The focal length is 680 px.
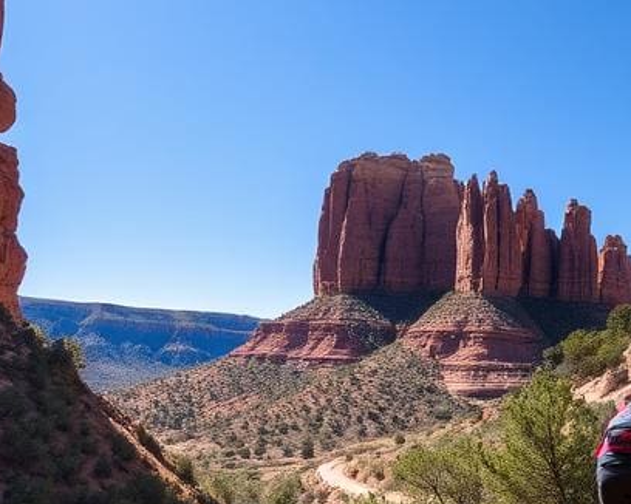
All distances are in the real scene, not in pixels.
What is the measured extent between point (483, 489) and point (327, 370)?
6043 centimetres

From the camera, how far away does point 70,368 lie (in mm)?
23565

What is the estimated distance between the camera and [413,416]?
55718 millimetres

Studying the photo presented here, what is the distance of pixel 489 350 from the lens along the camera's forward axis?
2698 inches

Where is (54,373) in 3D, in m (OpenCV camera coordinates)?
(-8.21, 4.01, 22.54)

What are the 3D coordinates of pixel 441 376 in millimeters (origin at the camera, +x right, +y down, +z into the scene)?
(12836, 12647, 66454)

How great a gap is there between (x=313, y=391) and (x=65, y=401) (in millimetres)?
44357

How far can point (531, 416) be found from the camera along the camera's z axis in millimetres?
10735

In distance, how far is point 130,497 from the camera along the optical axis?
17.4 metres

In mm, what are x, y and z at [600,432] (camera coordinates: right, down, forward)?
(5800, 3662, 12989)

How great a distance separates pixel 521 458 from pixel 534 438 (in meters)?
0.39

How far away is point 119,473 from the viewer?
19193 millimetres

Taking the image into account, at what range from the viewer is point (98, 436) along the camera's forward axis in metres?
20.4

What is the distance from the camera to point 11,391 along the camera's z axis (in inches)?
717

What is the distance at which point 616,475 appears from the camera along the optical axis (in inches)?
188
